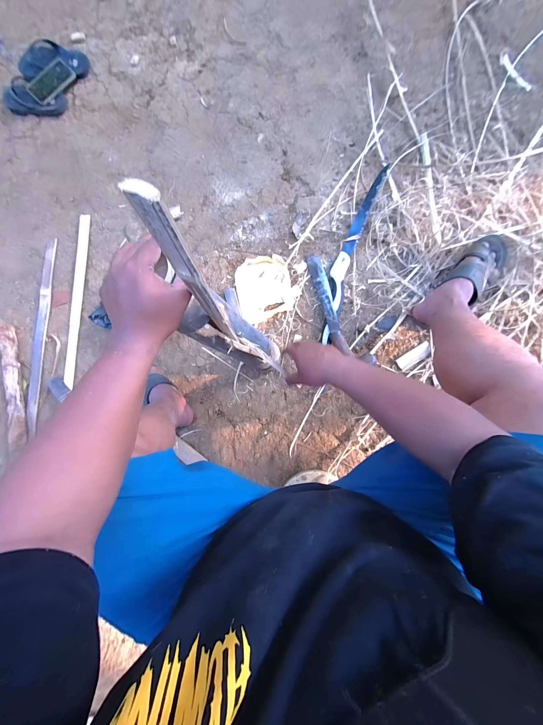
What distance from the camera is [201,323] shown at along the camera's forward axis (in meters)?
0.403

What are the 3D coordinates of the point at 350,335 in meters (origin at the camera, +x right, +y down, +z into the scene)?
(0.229, -0.079, 0.760)

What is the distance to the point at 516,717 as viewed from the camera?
111mm

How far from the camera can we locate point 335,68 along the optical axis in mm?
864

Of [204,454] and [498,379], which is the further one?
[204,454]

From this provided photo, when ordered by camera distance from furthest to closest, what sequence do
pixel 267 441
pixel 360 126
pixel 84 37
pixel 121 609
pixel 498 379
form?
1. pixel 84 37
2. pixel 360 126
3. pixel 267 441
4. pixel 498 379
5. pixel 121 609

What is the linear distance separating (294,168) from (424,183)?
1.275 feet

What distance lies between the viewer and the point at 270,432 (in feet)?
2.492

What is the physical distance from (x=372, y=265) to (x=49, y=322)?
3.391 ft

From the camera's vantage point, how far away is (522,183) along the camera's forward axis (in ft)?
2.357

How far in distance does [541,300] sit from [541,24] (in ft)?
3.036

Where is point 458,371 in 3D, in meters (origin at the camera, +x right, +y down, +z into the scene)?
(0.344, 0.017, 0.482)

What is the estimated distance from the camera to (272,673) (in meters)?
0.150

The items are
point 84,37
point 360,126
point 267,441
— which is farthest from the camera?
point 84,37

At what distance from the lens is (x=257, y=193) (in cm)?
83.0

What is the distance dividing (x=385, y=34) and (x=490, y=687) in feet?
4.732

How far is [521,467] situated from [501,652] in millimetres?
142

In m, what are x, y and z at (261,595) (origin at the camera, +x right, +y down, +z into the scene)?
(-0.007, 0.163, 0.183)

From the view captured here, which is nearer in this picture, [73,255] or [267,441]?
[267,441]

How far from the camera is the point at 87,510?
9.14 inches

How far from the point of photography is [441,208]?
28.89 inches

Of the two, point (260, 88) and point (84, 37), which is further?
point (84, 37)

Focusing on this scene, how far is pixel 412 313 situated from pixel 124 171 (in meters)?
1.013
